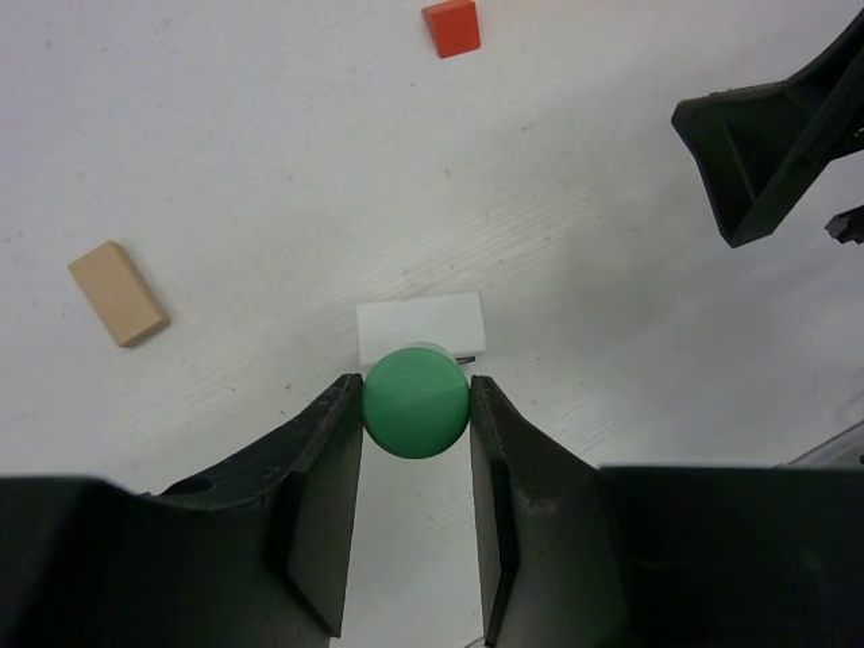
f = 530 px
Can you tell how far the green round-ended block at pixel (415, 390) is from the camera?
13.3 cm.
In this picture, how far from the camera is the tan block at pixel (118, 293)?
30.9 cm from the camera.
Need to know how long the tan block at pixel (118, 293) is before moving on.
6.1 cm.
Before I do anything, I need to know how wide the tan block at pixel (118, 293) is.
Approximately 3.2 cm.
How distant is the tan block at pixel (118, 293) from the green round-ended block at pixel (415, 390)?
Somewhere around 25.8 cm.
